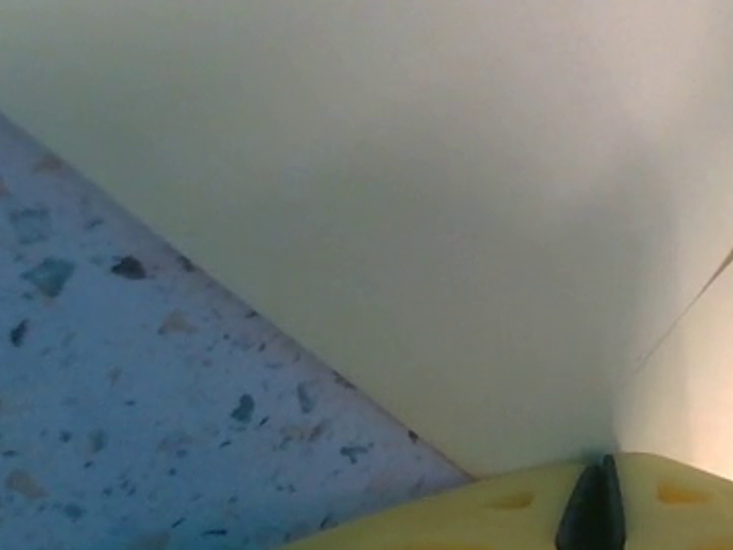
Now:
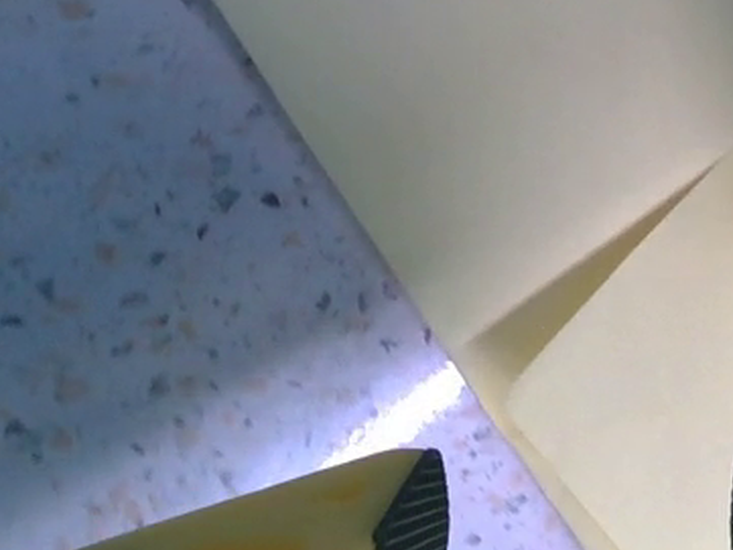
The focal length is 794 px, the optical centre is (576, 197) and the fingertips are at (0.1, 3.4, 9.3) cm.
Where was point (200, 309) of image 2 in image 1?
[38, 451]
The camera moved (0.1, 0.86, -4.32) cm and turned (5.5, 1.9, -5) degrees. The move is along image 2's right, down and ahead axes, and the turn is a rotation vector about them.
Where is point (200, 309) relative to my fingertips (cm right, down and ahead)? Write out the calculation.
Match in image 1: (38, 451)
Lens distortion: small
Corrected for the turn = (38, 451) rotated by (-5.5, -1.9, 5) degrees = (-46, 493)
Shift in x = -46 - 200 = -246 px
Pixels from centre = -46 - 576 = -622 px
Depth = (focal length · move right - pixels from centre · move ahead) / shift = (794 · 0.1 - (-622) · (-4.32)) / (-246) = (79.4 - 2687.04) / (-246) = -2607.64 / (-246) = 10.6 cm
Right of the camera = (x - centre x) · depth / focal length = (200 - 576) · 10.6 / 794 = -5.0 cm
Down from the camera = (y - centre y) · depth / focal length = (309 - 197) · 10.6 / 794 = 1.5 cm
From the fingertips = (right, down, depth) - fingertips = (-5.0, 1.5, 10.6) - (0.1, 3.4, 9.3) = (-5.1, -1.9, 1.3) cm
Between the fingers? no
